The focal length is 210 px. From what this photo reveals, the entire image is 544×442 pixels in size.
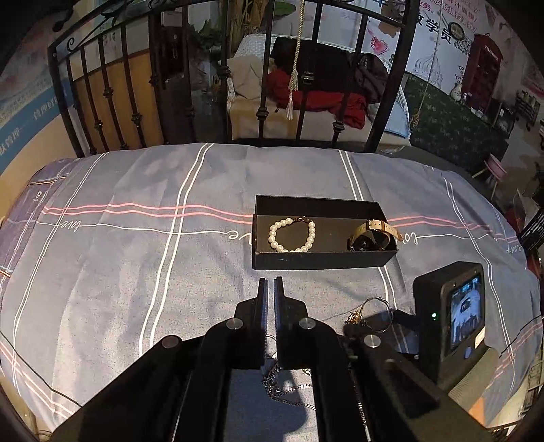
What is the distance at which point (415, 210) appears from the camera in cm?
34.1

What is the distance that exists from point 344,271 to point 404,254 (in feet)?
0.38

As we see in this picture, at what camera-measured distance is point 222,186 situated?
1.123ft

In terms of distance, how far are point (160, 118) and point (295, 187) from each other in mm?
539

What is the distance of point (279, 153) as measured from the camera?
0.41 m

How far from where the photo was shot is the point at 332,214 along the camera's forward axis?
12.68 inches

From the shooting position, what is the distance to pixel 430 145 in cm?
161.3

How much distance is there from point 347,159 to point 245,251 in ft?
1.03

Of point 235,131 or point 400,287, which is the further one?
point 235,131

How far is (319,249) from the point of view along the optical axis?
29.1cm

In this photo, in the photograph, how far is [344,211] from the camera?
0.32 meters

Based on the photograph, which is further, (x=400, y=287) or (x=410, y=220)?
(x=410, y=220)

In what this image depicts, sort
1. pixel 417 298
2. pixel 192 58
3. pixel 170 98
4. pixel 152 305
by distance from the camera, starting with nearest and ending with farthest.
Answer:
1. pixel 417 298
2. pixel 152 305
3. pixel 170 98
4. pixel 192 58

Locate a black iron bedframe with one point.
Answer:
(107, 93)

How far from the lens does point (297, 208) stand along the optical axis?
1.016 feet

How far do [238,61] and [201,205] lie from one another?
114.7 centimetres

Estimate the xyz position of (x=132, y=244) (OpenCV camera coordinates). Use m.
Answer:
(-0.204, 0.023, 0.257)

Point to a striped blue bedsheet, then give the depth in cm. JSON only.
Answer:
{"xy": [136, 238], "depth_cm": 26.5}

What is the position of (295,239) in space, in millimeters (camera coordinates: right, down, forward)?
(34, 15, 298)
